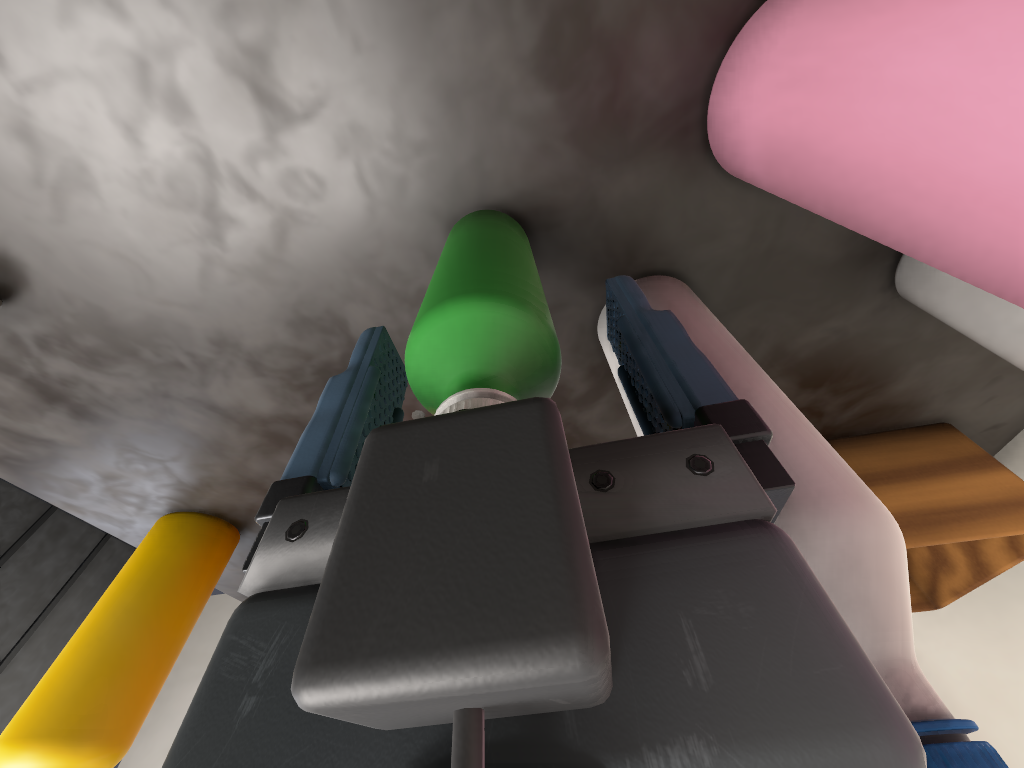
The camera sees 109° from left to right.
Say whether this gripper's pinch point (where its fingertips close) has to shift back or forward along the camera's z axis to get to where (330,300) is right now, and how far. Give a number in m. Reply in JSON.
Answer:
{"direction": "forward", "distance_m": 0.070}

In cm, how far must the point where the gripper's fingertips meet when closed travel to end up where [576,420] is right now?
17.2

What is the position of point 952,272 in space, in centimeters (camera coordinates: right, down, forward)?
(11.3, -2.9, 9.4)

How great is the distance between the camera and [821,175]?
115 mm

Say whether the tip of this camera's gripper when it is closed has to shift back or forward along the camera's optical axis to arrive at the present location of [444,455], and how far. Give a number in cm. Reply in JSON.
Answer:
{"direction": "back", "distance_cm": 10.5}

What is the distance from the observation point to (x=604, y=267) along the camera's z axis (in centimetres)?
22.0

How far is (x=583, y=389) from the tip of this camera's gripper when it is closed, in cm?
14.5

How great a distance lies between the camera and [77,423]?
0.285 m

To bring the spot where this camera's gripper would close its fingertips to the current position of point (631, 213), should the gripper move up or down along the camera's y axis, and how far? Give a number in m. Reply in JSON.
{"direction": "up", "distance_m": 0.071}

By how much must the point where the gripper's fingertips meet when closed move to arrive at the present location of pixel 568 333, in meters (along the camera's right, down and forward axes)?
(0.044, -0.012, 0.094)

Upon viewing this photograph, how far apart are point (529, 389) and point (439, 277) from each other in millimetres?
53

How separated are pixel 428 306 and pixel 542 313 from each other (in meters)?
0.033

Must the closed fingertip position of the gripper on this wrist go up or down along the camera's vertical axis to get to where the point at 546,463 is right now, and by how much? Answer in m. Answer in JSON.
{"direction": "down", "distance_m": 0.033}

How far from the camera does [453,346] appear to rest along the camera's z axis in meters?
0.095

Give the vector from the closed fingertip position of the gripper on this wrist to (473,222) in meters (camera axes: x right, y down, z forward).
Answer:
(-0.013, -0.053, 0.015)

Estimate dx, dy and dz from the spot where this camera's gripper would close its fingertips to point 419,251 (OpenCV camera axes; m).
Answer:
(-0.047, -0.053, 0.053)

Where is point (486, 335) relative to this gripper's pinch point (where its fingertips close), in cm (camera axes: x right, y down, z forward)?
(-0.1, 1.0, -6.2)

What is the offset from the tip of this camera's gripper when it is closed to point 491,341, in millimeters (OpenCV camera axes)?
(0, 12, -62)

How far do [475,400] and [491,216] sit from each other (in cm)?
13.1

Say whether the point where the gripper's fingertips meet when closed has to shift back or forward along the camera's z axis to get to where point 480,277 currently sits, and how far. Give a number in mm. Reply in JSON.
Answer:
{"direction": "back", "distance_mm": 48}
